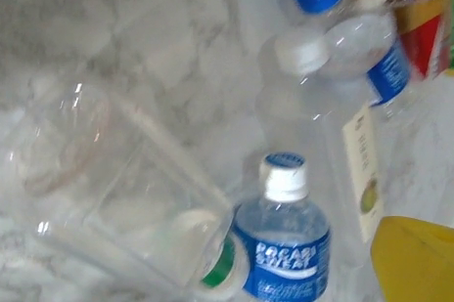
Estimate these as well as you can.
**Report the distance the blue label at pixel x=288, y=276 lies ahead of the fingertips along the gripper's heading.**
About 8.5 centimeters along the axis.

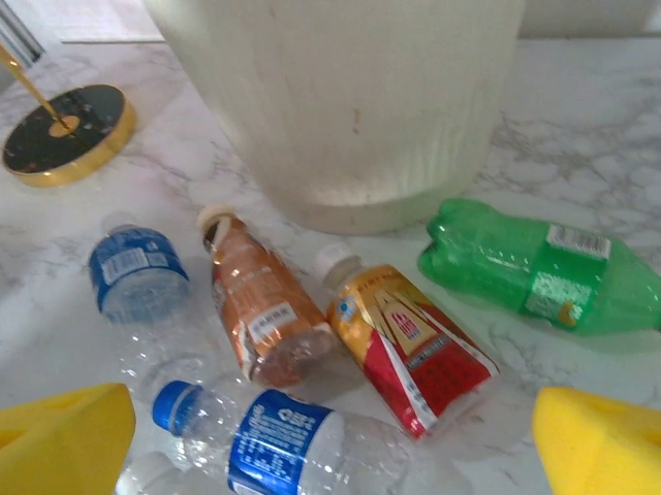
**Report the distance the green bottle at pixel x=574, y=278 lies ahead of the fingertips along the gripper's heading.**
About 12.2 centimeters along the axis.

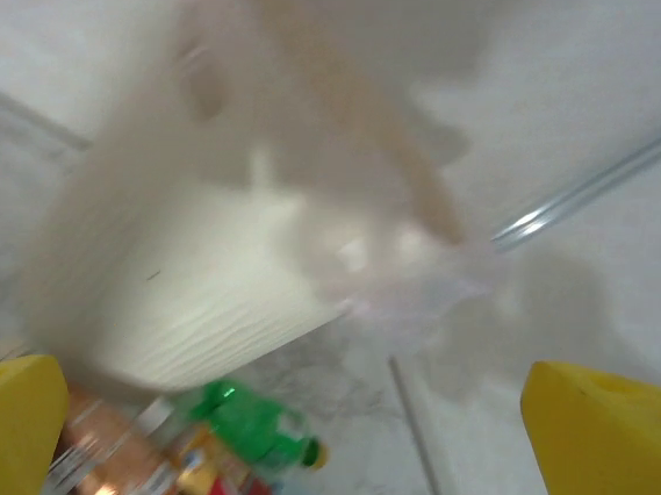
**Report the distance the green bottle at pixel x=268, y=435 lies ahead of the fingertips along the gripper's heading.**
About 21.2 centimeters along the axis.

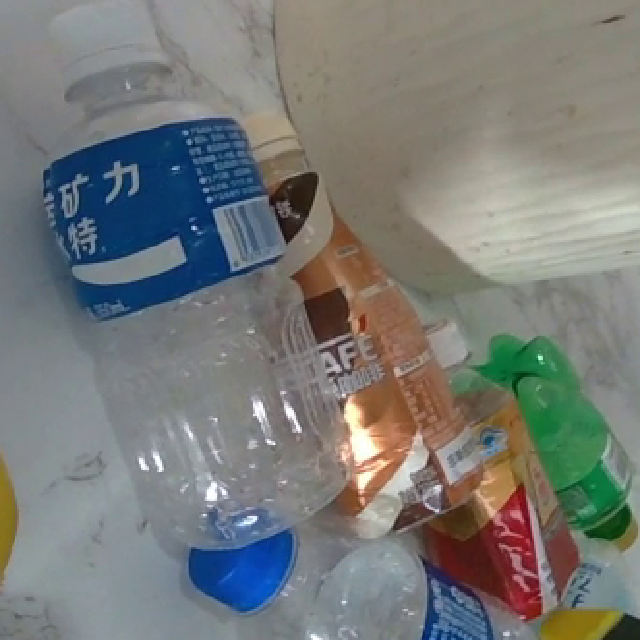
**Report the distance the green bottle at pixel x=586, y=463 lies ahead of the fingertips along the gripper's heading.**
About 22.2 centimeters along the axis.

